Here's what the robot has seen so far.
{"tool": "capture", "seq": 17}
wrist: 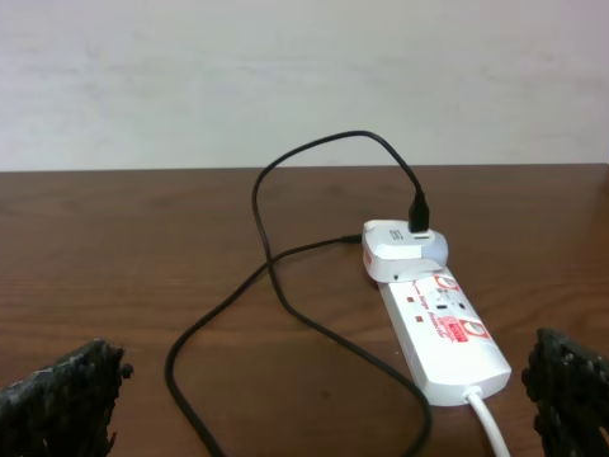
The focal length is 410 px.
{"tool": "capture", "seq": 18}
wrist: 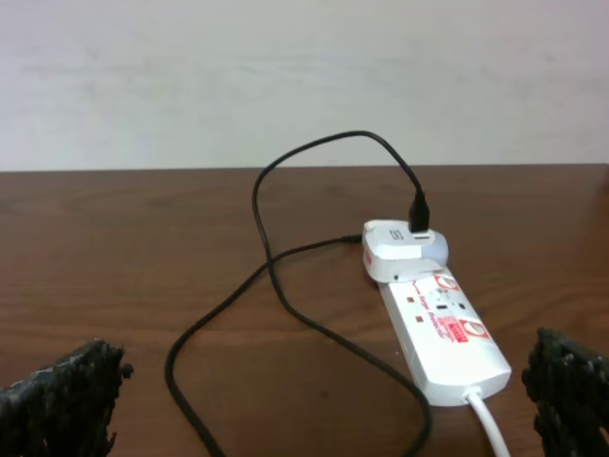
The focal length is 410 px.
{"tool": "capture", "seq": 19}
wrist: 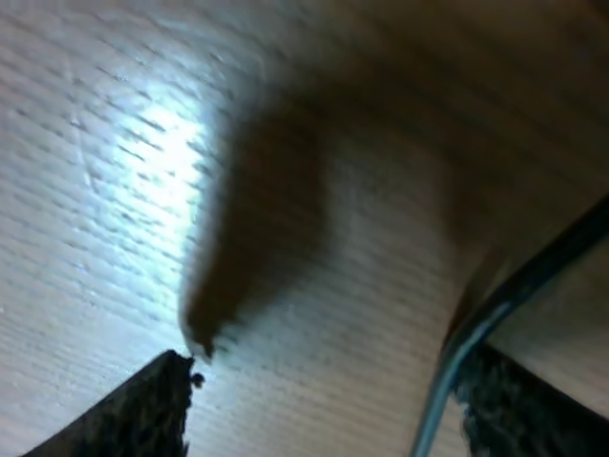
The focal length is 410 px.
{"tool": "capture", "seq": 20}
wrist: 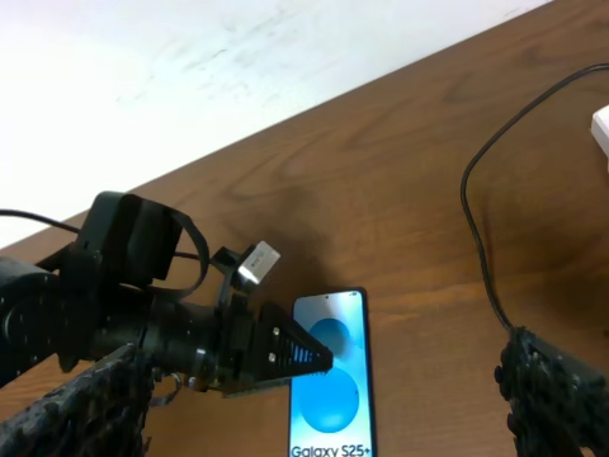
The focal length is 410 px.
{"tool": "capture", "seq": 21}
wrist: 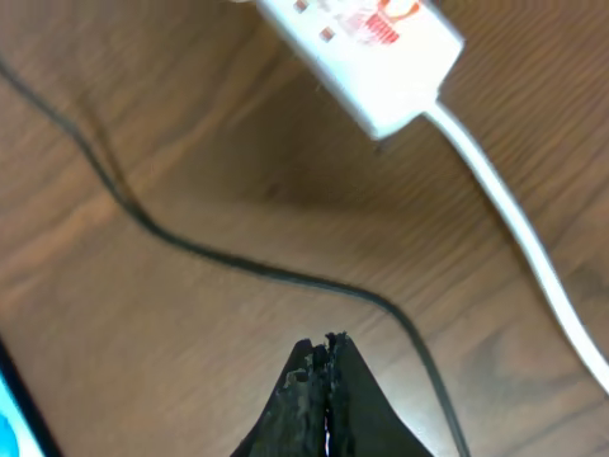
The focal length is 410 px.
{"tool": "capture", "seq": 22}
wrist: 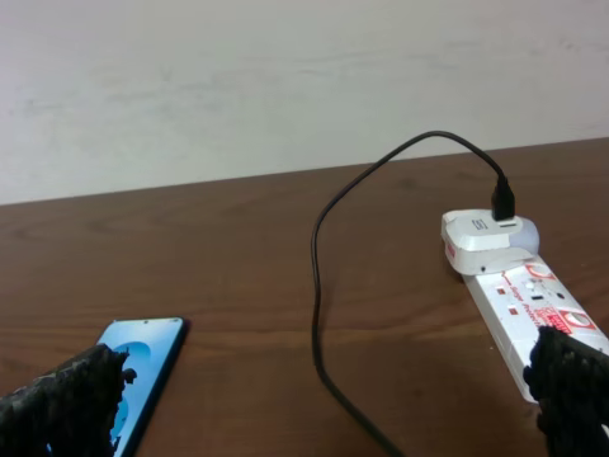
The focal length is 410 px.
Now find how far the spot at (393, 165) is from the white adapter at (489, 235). The estimated distance from the spot at (393, 165) to the white adapter at (489, 235) is 297 mm.
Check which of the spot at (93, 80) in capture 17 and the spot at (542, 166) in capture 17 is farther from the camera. In terms of distance to the camera, between the spot at (93, 80) in capture 17 and the spot at (542, 166) in capture 17 the larger belongs to the spot at (542, 166) in capture 17.
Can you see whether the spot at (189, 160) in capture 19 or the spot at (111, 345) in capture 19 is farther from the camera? As for the spot at (189, 160) in capture 19 and the spot at (111, 345) in capture 19, the farther away is the spot at (111, 345) in capture 19.
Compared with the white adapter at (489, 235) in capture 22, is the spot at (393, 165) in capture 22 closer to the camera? no
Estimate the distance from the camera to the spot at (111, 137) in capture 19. Seen from the camera, the spot at (111, 137) in capture 19 lies at a depth of 66 mm.
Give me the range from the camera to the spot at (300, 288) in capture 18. The depth of the spot at (300, 288) in capture 18 is 380 mm.
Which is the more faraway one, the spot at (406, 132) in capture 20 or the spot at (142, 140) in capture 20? Of the spot at (406, 132) in capture 20 and the spot at (142, 140) in capture 20, the camera is farther from the spot at (142, 140) in capture 20.
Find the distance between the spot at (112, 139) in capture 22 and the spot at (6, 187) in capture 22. The distance from the spot at (112, 139) in capture 22 to the spot at (6, 187) in capture 22 is 201 mm.
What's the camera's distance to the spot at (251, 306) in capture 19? In camera coordinates, the spot at (251, 306) in capture 19 has a depth of 82 mm.
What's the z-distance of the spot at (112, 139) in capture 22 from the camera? By my estimate, the spot at (112, 139) in capture 22 is 606 mm from the camera.
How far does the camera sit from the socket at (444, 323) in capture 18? The camera is separated from the socket at (444, 323) in capture 18 by 309 mm.
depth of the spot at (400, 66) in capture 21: The z-distance from the camera to the spot at (400, 66) in capture 21 is 207 mm.
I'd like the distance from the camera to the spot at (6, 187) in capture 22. The camera is separated from the spot at (6, 187) in capture 22 by 649 mm.
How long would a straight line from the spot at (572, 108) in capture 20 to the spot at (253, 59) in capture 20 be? The spot at (572, 108) in capture 20 and the spot at (253, 59) in capture 20 sit about 380 mm from each other.
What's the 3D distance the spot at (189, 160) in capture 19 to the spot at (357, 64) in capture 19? A straight line from the spot at (189, 160) in capture 19 to the spot at (357, 64) in capture 19 would be 30 mm long.
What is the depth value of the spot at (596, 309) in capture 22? The spot at (596, 309) in capture 22 lies at roughly 316 mm from the camera.
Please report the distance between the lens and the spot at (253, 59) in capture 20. The distance from the camera to the spot at (253, 59) in capture 20 is 543 mm.
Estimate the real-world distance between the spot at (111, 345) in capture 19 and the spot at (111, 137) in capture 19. The 3D distance between the spot at (111, 345) in capture 19 and the spot at (111, 137) in capture 19 comes to 49 mm.
